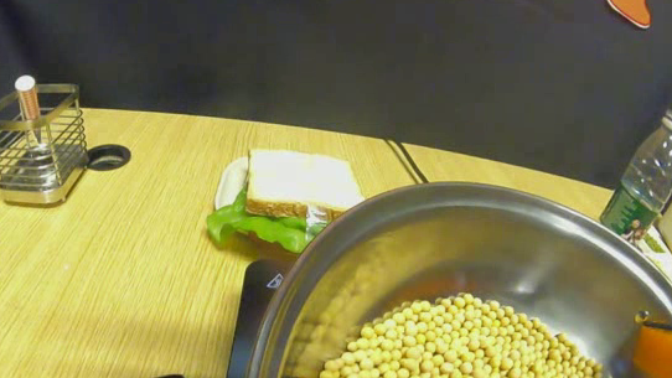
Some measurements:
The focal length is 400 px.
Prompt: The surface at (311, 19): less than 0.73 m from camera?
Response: Yes

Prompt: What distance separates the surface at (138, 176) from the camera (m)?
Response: About 0.339 m from the camera.

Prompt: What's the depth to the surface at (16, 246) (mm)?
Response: Its depth is about 218 mm.

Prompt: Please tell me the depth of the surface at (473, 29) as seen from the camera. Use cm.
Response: Close to 48.4 cm.

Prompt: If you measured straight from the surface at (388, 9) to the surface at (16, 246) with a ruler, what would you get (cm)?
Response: Just about 50.8 cm.

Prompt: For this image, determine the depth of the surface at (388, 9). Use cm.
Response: About 46.3 cm from the camera.

